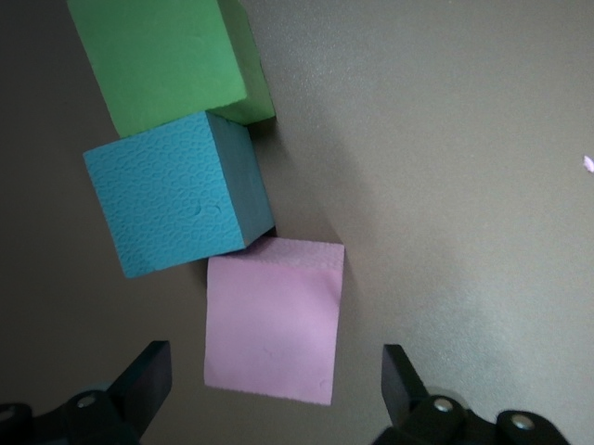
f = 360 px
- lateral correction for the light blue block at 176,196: Left.
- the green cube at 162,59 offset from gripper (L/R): 0.045 metres to the left.
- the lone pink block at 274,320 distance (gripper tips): 0.023 metres.
